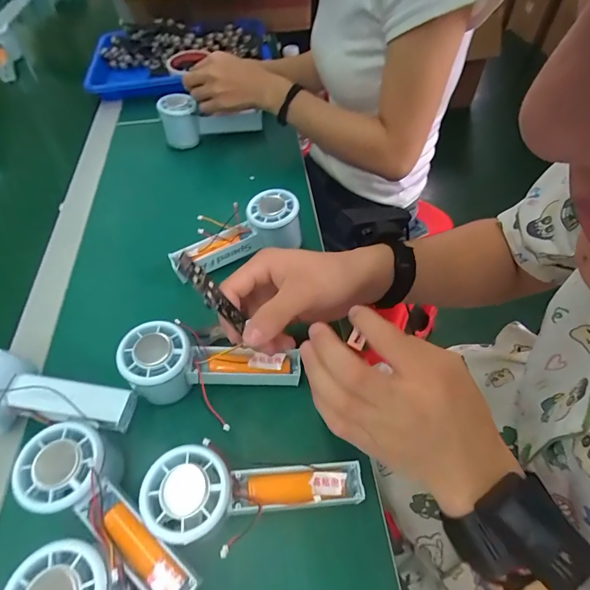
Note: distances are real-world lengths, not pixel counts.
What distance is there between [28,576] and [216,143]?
0.553 m

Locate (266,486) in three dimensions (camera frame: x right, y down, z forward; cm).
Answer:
(-2.1, 13.9, 27.3)

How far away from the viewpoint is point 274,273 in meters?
0.301

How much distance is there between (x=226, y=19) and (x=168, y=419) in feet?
2.761

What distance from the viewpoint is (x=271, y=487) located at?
0.895 feet

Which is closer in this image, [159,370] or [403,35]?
[159,370]

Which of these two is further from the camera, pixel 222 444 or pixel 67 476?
pixel 222 444

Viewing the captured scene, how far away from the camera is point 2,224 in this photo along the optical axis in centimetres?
73.9

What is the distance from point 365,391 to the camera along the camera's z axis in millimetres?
226

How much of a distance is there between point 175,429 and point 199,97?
44.2 centimetres

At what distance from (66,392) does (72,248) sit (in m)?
0.356

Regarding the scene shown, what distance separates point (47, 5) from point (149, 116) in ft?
3.233

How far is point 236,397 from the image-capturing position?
0.341m

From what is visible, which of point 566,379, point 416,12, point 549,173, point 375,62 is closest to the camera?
point 566,379

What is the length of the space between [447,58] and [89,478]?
530mm

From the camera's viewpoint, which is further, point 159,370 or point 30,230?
point 30,230

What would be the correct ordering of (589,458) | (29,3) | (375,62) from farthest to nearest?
1. (29,3)
2. (375,62)
3. (589,458)

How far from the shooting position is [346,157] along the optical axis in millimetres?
511

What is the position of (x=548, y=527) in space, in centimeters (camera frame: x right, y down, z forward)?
(13.3, 12.1, 19.6)

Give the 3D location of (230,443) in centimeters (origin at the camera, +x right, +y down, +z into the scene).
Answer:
(-5.5, 12.7, 32.1)

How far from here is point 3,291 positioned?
0.830 m

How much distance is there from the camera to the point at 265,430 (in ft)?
1.084

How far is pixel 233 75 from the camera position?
50.2cm
